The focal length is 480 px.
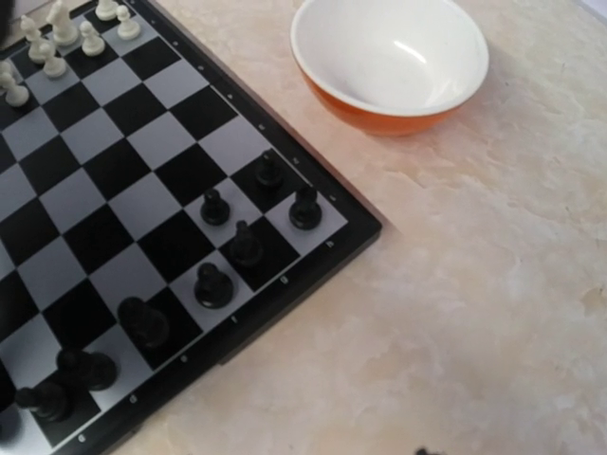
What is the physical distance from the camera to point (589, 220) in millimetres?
284

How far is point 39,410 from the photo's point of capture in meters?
0.193

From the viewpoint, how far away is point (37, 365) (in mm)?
223

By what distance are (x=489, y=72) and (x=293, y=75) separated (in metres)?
0.145

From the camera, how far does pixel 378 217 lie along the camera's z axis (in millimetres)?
282

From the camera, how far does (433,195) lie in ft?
0.947

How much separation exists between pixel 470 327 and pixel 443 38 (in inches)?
7.15

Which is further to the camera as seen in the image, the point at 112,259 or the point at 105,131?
the point at 105,131

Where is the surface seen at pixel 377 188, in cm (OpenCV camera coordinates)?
(4.8, -2.4, 29.0)

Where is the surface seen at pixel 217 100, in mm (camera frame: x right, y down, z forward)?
(-51, -80, 296)

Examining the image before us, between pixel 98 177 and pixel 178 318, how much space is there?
10.0cm

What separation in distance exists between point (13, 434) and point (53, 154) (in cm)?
16.3

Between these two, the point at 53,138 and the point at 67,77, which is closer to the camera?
the point at 53,138

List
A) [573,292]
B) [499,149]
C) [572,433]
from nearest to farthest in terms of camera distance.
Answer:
[572,433], [573,292], [499,149]

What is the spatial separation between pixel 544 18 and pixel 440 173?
20.1 centimetres

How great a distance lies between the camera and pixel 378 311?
10.13 inches

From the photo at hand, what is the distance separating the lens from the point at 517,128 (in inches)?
12.34

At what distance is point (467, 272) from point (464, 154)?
0.266ft

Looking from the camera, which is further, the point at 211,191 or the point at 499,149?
the point at 499,149

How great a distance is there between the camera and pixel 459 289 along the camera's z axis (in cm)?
26.3

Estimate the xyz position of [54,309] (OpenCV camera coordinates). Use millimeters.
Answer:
(-128, 43, 235)

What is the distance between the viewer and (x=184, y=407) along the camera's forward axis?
233mm

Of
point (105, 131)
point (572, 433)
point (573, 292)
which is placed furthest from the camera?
point (105, 131)
